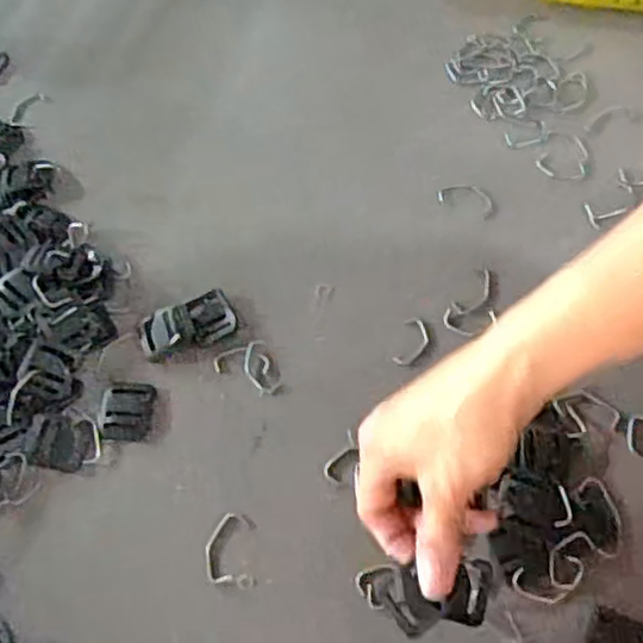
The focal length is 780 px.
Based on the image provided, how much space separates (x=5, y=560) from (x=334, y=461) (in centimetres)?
18.8

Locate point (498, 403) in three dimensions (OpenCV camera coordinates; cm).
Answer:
(7.4, 3.4, 32.7)

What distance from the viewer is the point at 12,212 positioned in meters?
0.52

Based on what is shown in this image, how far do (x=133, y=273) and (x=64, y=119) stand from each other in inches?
6.01

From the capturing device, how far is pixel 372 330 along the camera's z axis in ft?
1.58

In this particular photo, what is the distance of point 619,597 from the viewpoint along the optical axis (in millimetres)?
404

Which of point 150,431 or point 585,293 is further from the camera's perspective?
point 150,431

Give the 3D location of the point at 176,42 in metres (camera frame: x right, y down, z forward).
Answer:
(-0.112, -0.216, 0.602)

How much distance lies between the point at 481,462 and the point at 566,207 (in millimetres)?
241

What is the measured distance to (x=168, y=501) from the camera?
17.61 inches

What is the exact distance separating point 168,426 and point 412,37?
1.159 feet

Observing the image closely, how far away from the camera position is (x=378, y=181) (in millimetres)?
541

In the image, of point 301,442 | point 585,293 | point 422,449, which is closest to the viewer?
point 585,293

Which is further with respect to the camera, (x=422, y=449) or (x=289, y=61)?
(x=289, y=61)

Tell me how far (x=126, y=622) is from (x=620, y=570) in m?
0.26

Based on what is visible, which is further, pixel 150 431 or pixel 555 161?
pixel 555 161

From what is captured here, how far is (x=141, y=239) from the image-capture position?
522 millimetres

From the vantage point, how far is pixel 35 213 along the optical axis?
0.53 metres

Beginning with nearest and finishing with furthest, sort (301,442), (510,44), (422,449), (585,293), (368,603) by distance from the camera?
(585,293)
(422,449)
(368,603)
(301,442)
(510,44)

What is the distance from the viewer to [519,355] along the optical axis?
0.32 metres

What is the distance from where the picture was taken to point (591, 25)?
1.937 feet

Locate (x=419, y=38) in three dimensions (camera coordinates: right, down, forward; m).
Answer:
(0.076, -0.219, 0.601)

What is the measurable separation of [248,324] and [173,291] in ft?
0.18
